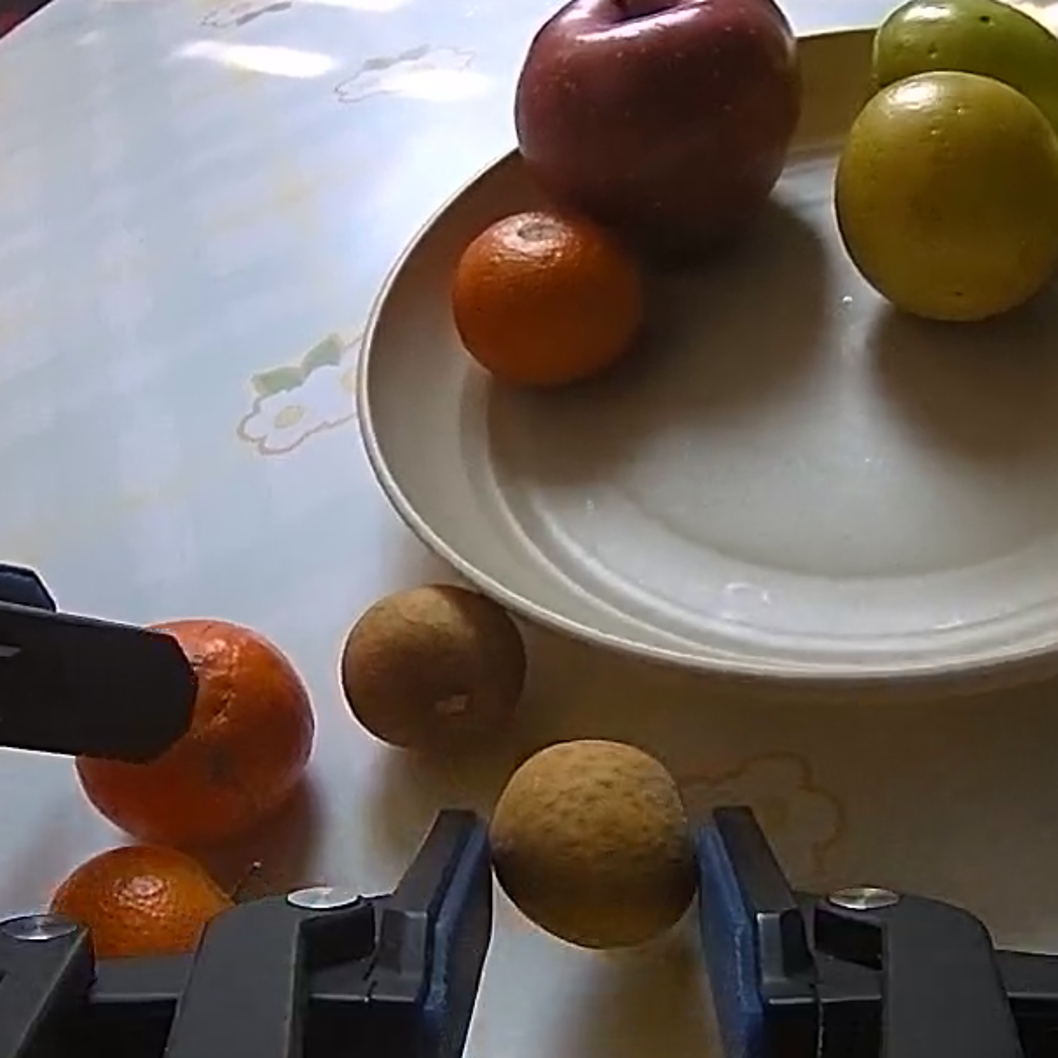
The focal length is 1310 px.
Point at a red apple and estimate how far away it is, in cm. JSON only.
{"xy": [659, 91], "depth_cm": 24.8}
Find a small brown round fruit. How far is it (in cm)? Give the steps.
Position in the image: (437, 659)
Edge pixels: (341, 666), (526, 666)
Size in pixels = 526 - 341 = 185 px
Real size ≈ 3.0 cm
Distance = focal length * real size / size in pixels = 1310 * 3.0 / 185 = 21.2 cm
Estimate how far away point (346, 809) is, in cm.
21.2
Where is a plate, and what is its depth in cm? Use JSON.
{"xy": [814, 486], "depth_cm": 23.2}
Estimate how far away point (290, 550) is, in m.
0.259
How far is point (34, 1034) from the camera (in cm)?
7.3
